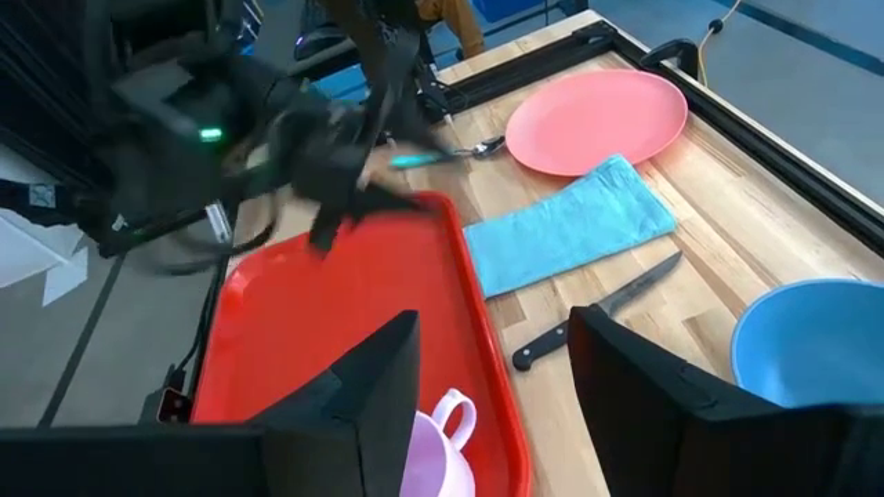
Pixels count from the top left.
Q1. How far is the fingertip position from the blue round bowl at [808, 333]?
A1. Distance from the claw tips to the blue round bowl at [808, 333] is estimated at 371 millimetres.

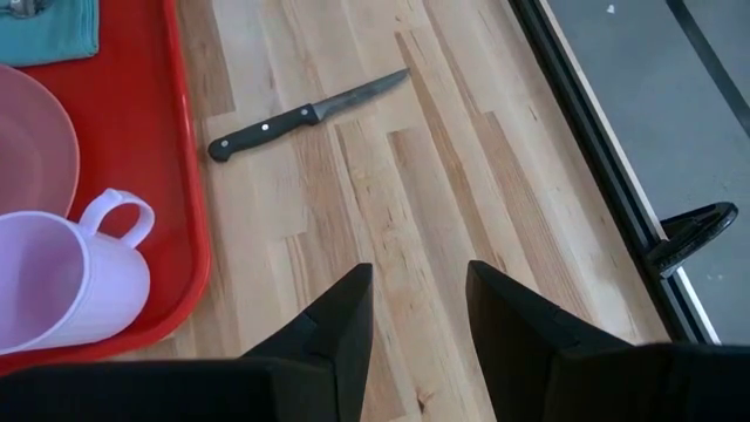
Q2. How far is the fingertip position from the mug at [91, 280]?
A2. Distance from the claw tips to the mug at [91, 280] is estimated at 233 millimetres.

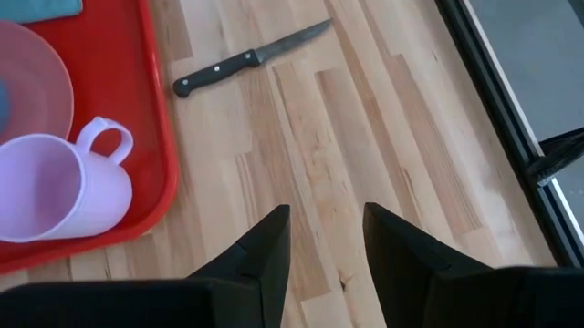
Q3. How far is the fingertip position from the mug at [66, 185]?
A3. Distance from the claw tips to the mug at [66, 185] is estimated at 306 millimetres.

